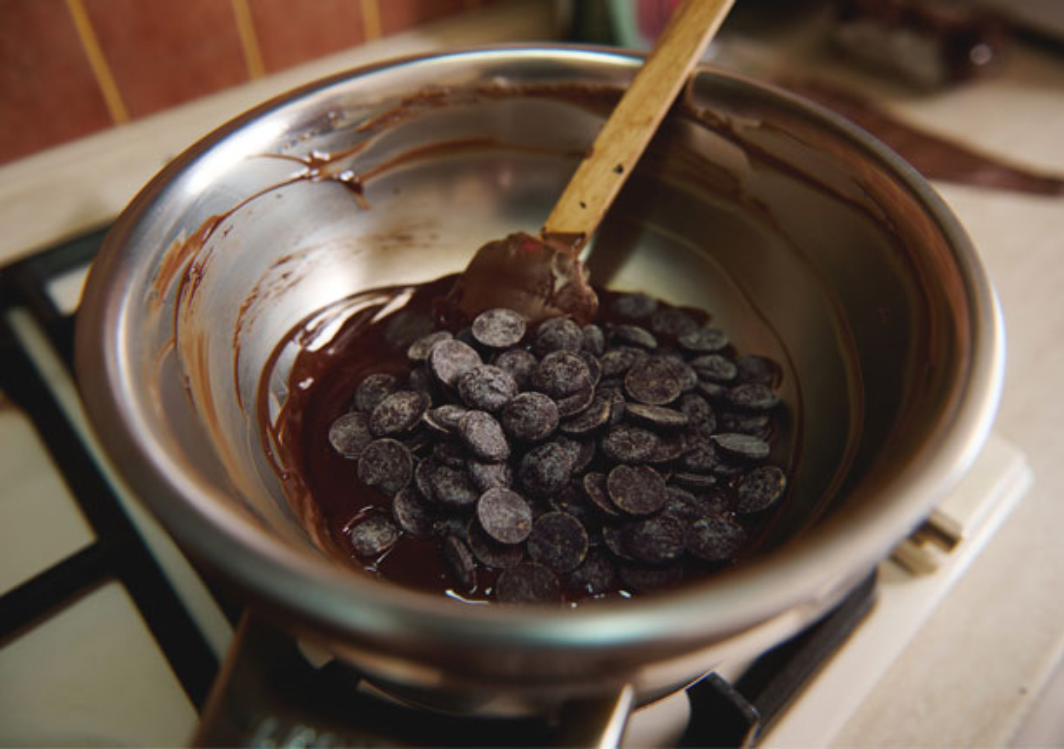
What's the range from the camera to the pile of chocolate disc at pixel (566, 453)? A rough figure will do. About 26 cm
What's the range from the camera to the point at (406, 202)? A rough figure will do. About 33 cm
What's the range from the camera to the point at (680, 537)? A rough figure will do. About 25 cm
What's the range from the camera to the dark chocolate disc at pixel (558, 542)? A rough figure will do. About 25 cm
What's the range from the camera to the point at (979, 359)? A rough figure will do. About 21 cm
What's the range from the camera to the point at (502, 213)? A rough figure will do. About 34 cm
